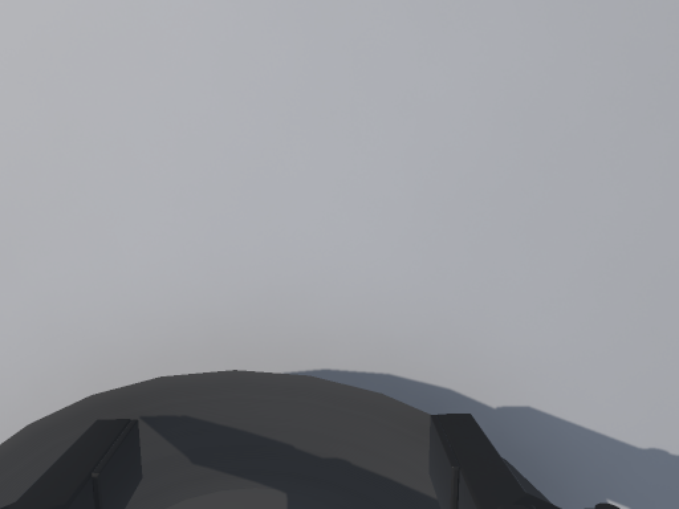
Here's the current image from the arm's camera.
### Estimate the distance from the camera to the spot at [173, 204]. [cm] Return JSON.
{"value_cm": 14.9}

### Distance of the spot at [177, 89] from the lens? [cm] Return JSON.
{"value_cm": 14.3}

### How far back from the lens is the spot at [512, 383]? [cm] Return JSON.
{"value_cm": 15.7}

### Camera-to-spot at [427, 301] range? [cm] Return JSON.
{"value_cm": 15.3}

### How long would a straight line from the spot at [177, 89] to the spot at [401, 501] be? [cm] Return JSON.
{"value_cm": 12.9}

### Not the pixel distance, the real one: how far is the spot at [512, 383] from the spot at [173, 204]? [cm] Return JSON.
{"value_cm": 10.9}

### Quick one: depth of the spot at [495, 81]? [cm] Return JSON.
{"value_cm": 14.2}

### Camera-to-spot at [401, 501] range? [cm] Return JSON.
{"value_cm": 15.4}

